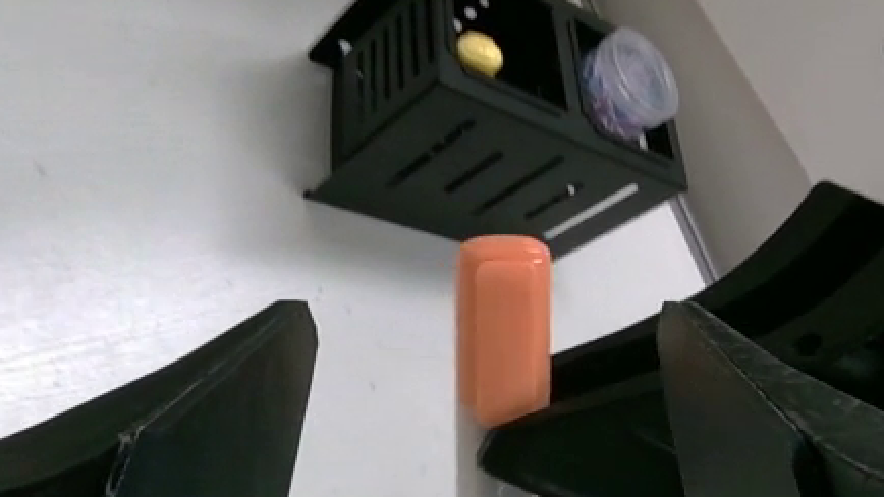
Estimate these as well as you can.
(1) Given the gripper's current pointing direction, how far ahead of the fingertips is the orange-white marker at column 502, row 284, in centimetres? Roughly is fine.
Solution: The orange-white marker at column 502, row 284: 3cm.
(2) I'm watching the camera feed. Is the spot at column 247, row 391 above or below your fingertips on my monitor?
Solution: The spot at column 247, row 391 appears below the fingertips in the camera image.
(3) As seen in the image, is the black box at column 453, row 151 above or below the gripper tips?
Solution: The black box at column 453, row 151 appears above the gripper tips in the image.
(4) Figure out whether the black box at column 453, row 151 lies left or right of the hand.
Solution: Going by the photo, left.
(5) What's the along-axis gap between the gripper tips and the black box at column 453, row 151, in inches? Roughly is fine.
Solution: 8in.
